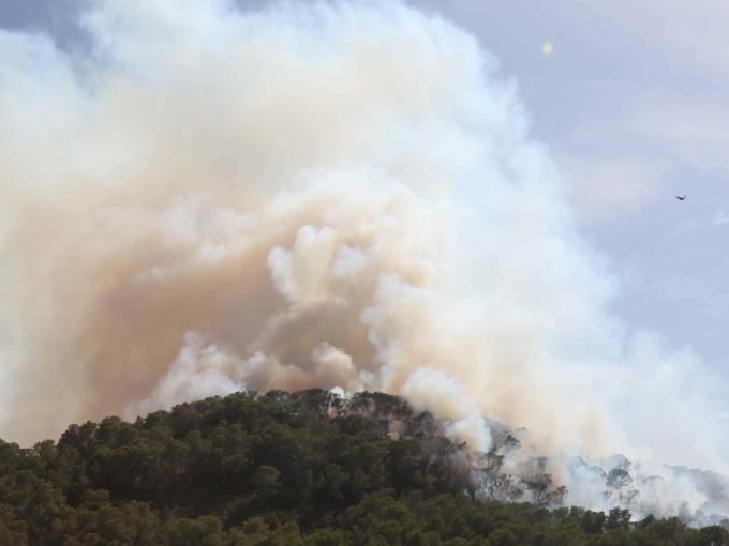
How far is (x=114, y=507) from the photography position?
257 ft

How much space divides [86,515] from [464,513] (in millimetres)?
33845

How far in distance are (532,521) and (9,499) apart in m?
47.6

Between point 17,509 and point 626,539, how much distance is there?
173 feet

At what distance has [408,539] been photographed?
6764cm

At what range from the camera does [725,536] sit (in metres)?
61.1

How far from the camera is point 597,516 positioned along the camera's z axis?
77615mm

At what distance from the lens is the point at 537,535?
65571 mm

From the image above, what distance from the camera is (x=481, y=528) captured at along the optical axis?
242ft

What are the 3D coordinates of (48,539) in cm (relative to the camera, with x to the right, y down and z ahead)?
(-2710, 2291, 7414)

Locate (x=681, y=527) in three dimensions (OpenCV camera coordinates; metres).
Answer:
(24.81, 19.94, 66.52)

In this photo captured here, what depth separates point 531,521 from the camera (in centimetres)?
7606

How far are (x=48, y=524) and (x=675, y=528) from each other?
173 ft

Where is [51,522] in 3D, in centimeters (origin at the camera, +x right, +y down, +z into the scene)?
(-2727, 2189, 7541)

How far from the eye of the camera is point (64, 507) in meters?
78.4

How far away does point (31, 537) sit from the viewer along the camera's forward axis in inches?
2923
